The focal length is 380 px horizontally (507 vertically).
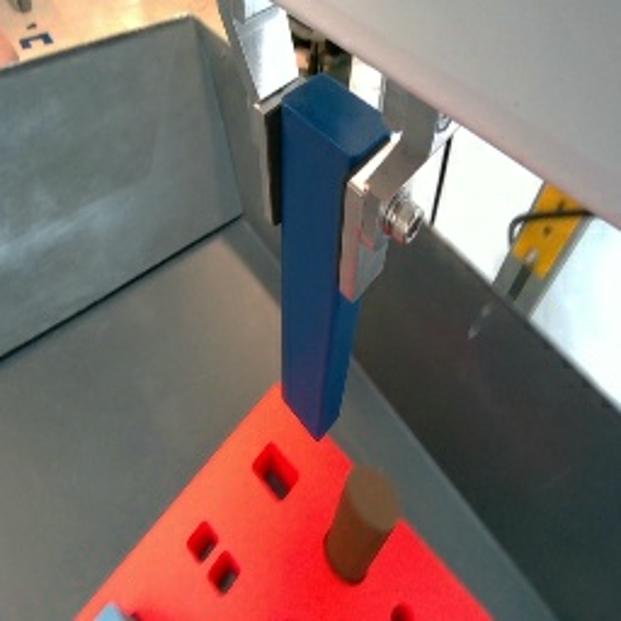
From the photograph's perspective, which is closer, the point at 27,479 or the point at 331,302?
the point at 331,302

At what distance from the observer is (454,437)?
0.36m

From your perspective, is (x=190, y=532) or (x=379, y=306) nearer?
(x=190, y=532)

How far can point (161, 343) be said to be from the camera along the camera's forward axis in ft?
1.42

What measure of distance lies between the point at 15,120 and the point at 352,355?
423 mm

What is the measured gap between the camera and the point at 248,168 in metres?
0.51

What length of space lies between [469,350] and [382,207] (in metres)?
0.26

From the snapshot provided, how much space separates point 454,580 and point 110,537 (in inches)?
11.51

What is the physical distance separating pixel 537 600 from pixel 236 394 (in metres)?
0.32

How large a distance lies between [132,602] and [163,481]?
0.320 ft

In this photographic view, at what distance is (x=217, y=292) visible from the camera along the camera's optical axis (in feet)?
1.56

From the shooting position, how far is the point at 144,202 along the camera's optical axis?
47.4cm

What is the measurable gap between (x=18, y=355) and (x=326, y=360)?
1.303 ft

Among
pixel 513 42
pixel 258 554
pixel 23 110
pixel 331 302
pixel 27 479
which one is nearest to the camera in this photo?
pixel 513 42

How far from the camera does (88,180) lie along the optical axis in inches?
17.47

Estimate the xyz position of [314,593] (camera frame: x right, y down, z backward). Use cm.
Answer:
(0.8, 15.8, -28.1)

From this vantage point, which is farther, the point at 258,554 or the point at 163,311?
the point at 163,311

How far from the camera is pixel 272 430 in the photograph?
0.34 metres

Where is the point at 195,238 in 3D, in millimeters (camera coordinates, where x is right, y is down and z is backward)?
(-145, -72, -505)

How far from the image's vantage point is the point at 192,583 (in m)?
0.28

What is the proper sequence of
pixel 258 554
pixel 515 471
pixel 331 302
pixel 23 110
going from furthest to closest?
pixel 23 110
pixel 515 471
pixel 258 554
pixel 331 302

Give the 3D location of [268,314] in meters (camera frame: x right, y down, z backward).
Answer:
(-0.044, 0.003, -0.464)

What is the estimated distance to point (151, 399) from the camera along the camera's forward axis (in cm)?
39.9
